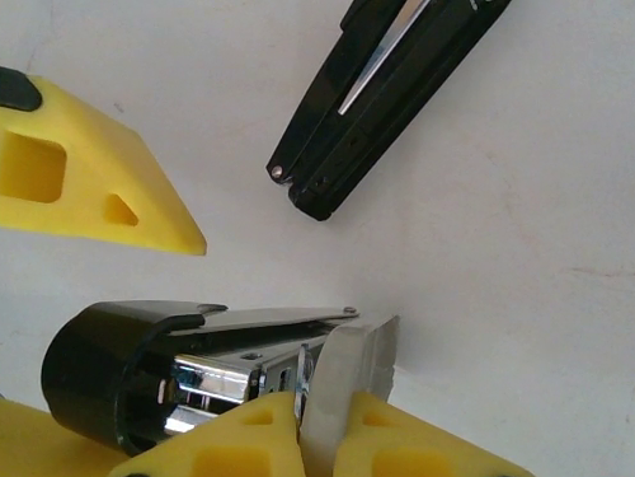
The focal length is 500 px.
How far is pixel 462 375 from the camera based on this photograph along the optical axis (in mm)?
216

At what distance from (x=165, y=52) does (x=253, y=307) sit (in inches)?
7.52

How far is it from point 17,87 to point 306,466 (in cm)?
7.5

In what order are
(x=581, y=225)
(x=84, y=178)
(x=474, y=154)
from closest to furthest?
(x=84, y=178) < (x=581, y=225) < (x=474, y=154)

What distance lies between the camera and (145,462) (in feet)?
0.217

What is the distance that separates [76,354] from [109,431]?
0.016m

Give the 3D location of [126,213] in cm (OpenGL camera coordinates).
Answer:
(-3.4, 0.5, -8.9)

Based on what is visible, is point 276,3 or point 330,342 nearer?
point 330,342

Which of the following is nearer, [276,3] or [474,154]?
[474,154]

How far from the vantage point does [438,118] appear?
24.6 cm

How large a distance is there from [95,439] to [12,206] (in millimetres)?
47

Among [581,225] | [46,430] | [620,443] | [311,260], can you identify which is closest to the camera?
[46,430]

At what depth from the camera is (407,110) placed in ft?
0.808

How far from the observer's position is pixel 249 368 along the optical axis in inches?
3.61

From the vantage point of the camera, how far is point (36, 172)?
0.281 feet

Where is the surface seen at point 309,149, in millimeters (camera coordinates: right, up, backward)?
(-4, 43, -243)

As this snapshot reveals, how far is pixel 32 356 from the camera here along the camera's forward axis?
33.0 cm

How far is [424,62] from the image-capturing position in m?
0.234

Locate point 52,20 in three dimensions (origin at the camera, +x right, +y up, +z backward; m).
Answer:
(-0.217, 0.178, -0.404)

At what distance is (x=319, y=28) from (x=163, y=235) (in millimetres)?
236

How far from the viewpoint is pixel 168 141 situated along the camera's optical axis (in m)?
0.319

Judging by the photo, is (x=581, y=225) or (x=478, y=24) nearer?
(x=581, y=225)

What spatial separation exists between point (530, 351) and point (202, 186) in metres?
0.199
